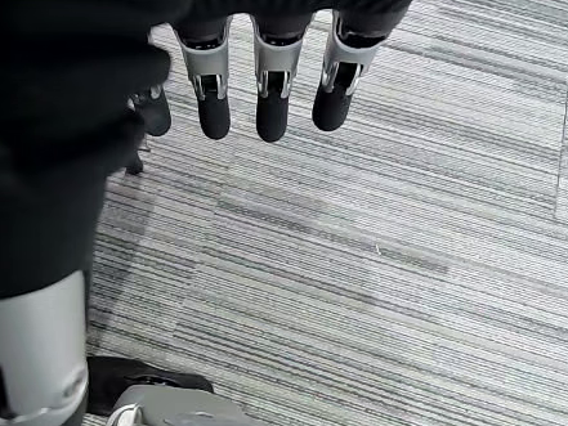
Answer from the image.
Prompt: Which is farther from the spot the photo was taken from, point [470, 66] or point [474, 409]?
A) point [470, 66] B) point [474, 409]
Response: A)

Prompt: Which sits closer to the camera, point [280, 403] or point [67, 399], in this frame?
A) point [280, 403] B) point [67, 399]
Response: B)

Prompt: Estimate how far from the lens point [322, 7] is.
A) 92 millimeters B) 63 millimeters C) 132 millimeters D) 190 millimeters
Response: A)

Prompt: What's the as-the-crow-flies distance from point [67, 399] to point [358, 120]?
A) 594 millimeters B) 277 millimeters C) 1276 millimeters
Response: A)

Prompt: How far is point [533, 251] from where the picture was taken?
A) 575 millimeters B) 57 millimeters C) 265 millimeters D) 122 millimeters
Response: A)

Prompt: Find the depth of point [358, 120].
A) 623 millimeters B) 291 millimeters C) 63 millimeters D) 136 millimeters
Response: A)

